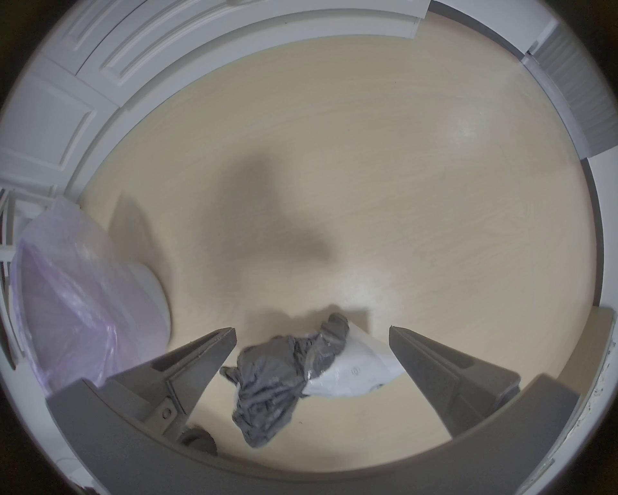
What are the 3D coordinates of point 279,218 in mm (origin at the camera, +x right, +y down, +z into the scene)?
(-39, -39, 219)

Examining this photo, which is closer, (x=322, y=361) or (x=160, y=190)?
(x=322, y=361)

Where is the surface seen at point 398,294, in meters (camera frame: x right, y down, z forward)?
(0.119, 0.061, 0.202)

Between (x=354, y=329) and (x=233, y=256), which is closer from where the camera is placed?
(x=354, y=329)

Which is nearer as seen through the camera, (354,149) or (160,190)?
(354,149)

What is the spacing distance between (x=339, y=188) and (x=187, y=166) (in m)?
0.267

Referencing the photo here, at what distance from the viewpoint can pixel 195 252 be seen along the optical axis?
0.230 metres

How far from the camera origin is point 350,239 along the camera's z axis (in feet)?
0.691

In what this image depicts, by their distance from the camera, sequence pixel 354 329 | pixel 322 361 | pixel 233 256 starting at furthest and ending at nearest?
pixel 233 256 → pixel 354 329 → pixel 322 361

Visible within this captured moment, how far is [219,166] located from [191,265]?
0.533ft

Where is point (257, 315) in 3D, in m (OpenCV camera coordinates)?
(-0.072, 0.093, 0.217)

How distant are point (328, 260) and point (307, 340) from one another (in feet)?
0.327

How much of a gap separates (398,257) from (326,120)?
8.98 inches

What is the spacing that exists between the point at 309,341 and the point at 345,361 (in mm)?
44

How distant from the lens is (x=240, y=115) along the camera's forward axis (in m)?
0.232

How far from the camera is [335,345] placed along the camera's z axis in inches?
6.08

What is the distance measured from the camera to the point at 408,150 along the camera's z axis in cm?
20.7

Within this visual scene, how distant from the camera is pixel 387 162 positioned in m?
0.209

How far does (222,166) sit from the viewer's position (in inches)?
9.07

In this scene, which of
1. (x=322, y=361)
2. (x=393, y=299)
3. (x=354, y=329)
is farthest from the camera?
(x=393, y=299)

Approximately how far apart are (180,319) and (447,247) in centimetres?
44.0

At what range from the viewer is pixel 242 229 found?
0.733ft

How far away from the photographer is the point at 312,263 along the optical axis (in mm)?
213
